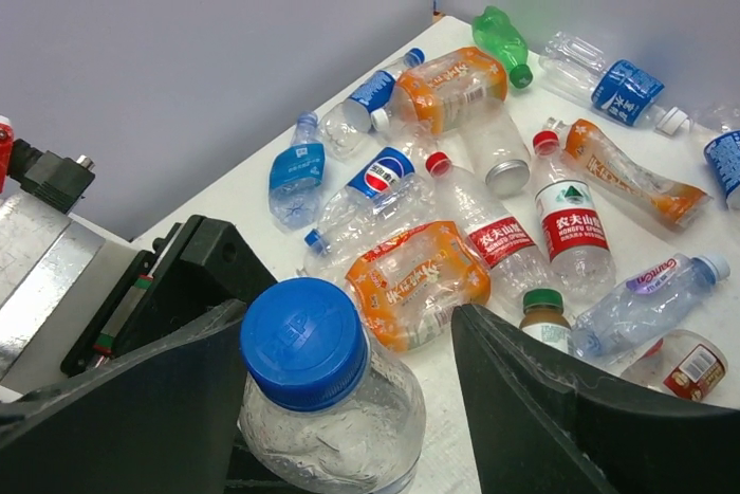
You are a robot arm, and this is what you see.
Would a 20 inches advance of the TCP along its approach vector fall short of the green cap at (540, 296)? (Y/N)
N

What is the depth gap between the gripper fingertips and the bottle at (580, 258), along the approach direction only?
It's 8.7 inches.

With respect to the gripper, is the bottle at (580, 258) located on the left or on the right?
The bottle at (580, 258)? right.

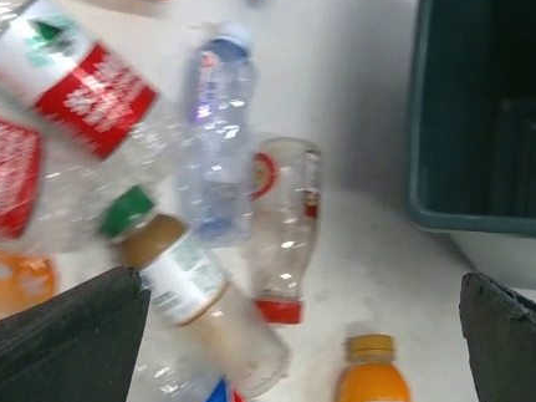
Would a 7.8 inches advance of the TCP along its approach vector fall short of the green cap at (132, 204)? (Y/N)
N

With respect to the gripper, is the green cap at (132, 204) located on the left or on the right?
The green cap at (132, 204)? left.

